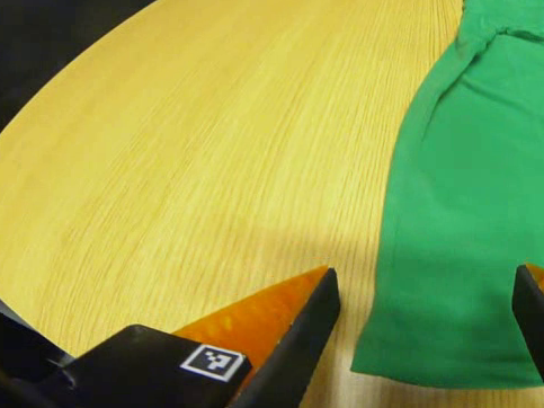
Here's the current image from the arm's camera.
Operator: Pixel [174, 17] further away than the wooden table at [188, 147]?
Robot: Yes
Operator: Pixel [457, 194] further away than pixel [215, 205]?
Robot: No
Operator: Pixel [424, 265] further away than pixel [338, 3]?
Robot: No
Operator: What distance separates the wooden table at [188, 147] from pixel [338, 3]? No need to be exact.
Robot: About 28 cm
